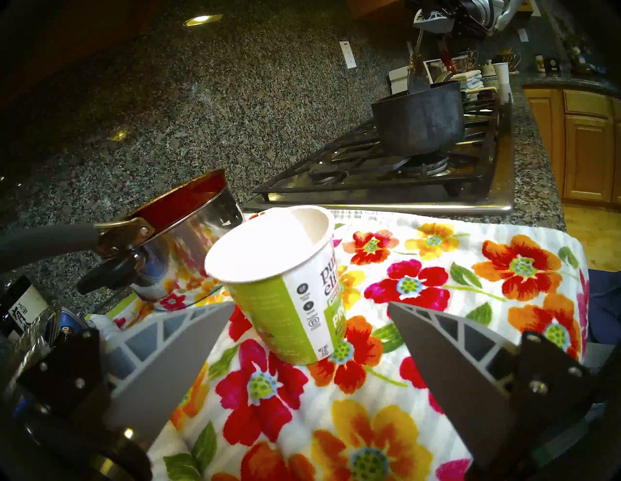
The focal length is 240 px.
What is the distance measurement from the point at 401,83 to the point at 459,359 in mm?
1390

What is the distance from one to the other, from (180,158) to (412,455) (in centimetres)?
60.0

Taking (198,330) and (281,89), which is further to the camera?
(281,89)

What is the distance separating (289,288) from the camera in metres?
0.123

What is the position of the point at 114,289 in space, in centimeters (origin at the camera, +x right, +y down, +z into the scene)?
(-19.5, 4.8, 20.9)

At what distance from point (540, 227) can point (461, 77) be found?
117.0cm

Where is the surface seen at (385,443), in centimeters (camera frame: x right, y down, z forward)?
(4.0, 10.8, 11.0)

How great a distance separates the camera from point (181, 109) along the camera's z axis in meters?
0.480

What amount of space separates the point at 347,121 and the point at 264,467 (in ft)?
3.329

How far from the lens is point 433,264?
20.6 centimetres

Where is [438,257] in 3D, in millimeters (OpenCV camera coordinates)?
(118, 15, 210)

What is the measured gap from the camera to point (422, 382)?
130 mm

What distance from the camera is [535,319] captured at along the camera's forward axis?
0.417ft

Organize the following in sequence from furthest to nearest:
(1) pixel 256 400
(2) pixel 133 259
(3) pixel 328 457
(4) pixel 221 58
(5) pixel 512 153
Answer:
(4) pixel 221 58 → (5) pixel 512 153 → (2) pixel 133 259 → (1) pixel 256 400 → (3) pixel 328 457

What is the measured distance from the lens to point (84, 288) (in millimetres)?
186

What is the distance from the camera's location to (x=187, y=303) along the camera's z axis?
0.936 feet

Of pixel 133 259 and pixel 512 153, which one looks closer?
pixel 133 259

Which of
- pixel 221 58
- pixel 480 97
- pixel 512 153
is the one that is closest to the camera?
pixel 512 153

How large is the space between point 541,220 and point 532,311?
0.403ft

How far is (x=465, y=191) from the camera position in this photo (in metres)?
0.274

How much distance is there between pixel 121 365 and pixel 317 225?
0.442 feet

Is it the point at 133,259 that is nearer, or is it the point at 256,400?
the point at 256,400

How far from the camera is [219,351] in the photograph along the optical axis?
0.207 m
